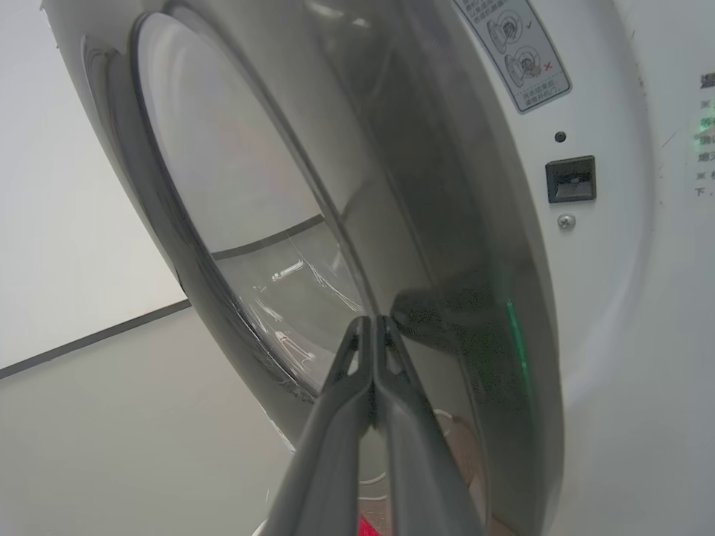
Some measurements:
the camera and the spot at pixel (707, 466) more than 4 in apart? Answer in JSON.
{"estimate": true}

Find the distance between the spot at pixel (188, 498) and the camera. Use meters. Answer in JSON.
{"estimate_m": 0.682}

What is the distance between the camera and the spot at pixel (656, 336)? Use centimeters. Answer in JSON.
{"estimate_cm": 17.4}

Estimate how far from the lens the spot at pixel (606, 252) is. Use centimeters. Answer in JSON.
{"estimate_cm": 18.4}

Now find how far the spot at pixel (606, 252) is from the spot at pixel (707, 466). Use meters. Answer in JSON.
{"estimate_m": 0.135}

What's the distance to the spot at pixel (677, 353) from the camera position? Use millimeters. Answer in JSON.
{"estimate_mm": 171}

